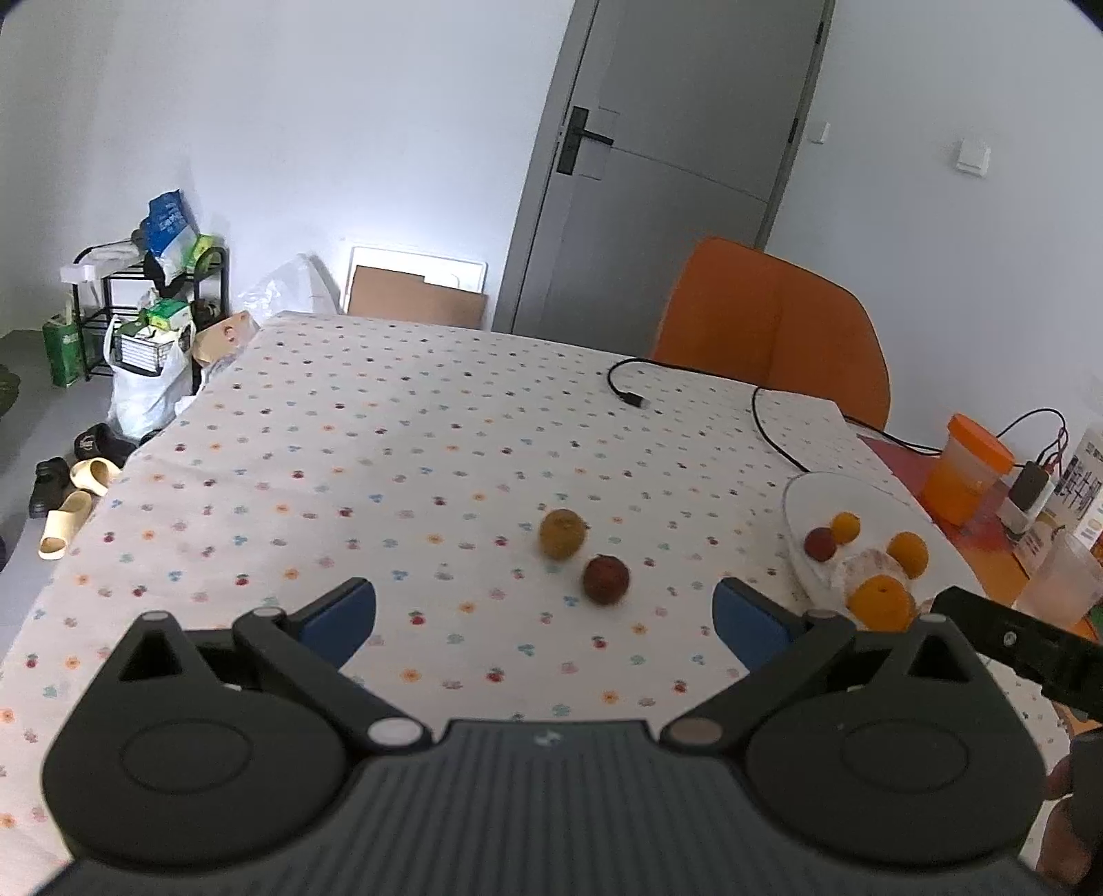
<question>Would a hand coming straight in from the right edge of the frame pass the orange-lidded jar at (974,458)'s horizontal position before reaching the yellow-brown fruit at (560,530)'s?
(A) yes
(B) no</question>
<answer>A</answer>
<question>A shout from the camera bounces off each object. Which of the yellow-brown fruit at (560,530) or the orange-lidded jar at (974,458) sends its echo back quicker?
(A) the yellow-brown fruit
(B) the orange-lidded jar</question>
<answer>A</answer>
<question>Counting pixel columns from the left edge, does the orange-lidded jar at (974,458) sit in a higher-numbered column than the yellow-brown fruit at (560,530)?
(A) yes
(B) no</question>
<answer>A</answer>
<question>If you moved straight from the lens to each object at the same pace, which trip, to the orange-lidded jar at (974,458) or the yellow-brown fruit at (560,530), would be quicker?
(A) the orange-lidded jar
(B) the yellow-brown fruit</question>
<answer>B</answer>
